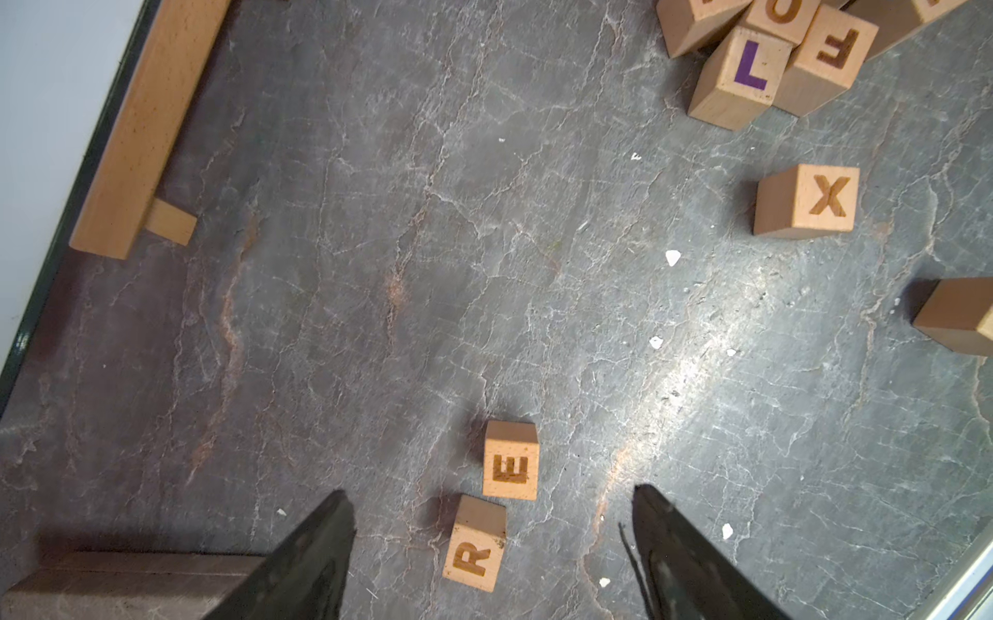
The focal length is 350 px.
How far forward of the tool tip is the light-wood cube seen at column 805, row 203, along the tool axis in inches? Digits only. 4.6
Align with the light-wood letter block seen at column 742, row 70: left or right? right
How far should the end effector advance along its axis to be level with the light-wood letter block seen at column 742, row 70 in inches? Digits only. 5.7
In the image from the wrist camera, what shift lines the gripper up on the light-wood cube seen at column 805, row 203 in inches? 6.2 to the right / 2.1 up
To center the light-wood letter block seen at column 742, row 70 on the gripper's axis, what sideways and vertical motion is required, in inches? 5.0 to the right / 4.3 up
